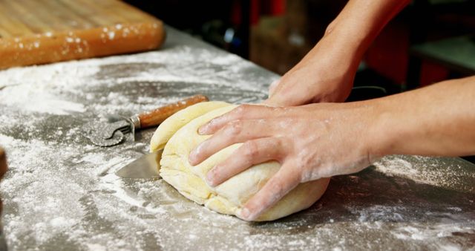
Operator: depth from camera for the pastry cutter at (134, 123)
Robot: 92.2 cm.
